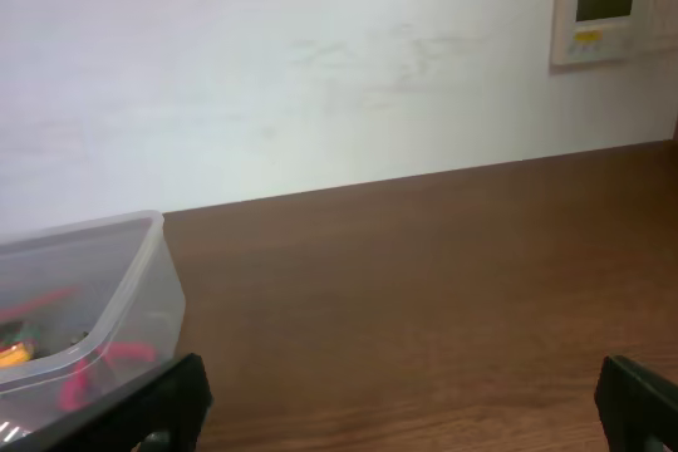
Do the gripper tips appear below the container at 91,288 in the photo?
Yes.
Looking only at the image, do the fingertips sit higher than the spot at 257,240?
No.
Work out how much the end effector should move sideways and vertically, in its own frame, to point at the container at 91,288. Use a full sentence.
It's 11.4 inches left and 5.5 inches down in the gripper's frame.
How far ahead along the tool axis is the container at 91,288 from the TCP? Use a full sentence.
To be level with the container at 91,288, the gripper must still advance 9.7 inches.
